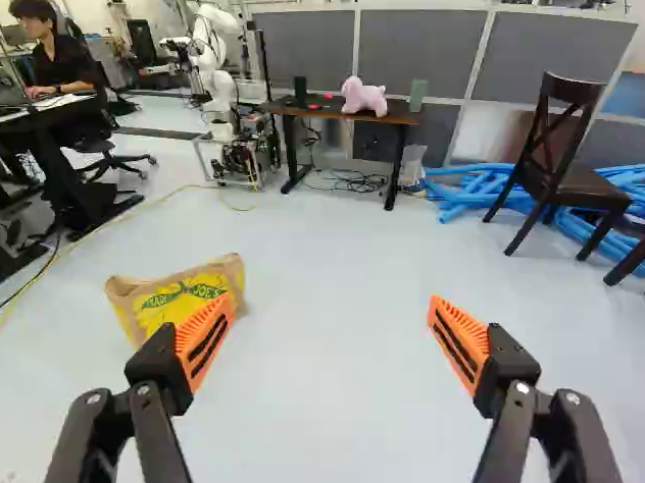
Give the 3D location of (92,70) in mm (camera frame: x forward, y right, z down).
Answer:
(1675, -1545, -1149)

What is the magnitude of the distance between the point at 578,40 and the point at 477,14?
2.076 feet

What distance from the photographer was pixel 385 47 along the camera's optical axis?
1.75 meters

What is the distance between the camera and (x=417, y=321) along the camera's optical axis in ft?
3.57

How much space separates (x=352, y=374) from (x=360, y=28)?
2.17 meters

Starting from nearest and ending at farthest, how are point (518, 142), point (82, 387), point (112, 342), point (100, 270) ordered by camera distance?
point (82, 387) → point (112, 342) → point (100, 270) → point (518, 142)

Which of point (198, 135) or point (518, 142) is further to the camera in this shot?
point (198, 135)

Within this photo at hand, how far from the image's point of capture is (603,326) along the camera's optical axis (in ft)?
3.33

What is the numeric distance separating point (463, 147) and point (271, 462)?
227.3cm

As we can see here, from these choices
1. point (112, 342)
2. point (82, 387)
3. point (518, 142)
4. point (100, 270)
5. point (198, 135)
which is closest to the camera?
point (82, 387)

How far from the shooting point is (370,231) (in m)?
1.63

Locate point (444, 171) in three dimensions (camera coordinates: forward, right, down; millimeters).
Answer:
(2004, 1011, -578)

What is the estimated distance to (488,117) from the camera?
1769 mm

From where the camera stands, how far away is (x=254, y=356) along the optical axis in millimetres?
999

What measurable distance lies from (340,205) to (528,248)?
125.9 cm

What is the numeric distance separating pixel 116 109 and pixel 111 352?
4.90 metres

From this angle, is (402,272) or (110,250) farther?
(110,250)

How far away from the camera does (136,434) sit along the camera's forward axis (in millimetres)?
88

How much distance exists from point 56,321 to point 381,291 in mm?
1560

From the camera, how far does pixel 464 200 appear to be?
1721mm

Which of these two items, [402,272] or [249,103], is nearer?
[402,272]

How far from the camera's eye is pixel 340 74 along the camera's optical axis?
195.1 centimetres

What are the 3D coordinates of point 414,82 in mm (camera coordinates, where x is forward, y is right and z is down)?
(1461, 552, -950)
